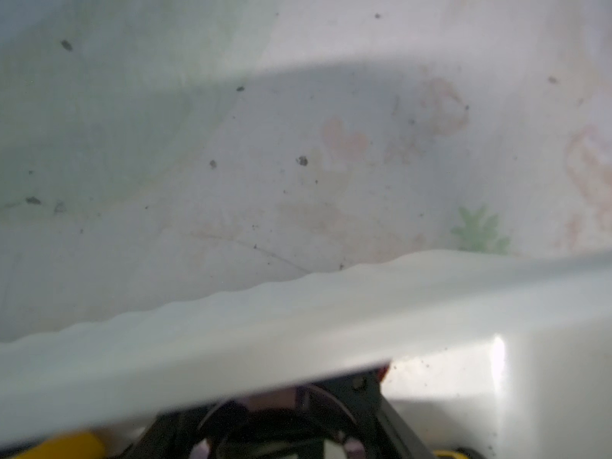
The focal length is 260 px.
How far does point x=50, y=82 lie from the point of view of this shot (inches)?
Somewhere near 2.9 in.
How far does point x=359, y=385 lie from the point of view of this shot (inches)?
Somewhere near 2.9 in.
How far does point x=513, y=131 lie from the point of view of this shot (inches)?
Somewhere near 3.8 in.
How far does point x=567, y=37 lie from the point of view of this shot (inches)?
Somewhere near 3.8 in.
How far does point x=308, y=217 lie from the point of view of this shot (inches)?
Somewhere near 3.5 in.
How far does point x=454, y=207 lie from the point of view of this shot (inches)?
Somewhere near 3.8 in.
